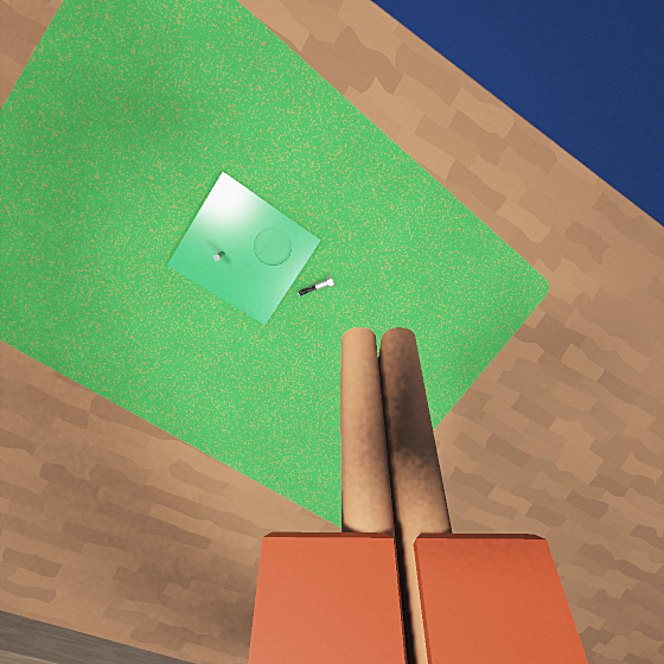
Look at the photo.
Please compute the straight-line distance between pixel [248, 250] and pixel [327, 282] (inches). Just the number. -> 3.8
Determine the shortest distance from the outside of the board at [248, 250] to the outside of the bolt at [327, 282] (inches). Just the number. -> 0.4
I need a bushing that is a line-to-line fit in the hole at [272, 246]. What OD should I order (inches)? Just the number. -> 1.7
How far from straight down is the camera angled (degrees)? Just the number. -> 17
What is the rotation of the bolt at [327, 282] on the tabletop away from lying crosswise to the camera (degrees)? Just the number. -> 20
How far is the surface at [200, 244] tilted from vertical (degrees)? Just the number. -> 90
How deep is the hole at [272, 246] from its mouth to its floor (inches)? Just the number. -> 0.2
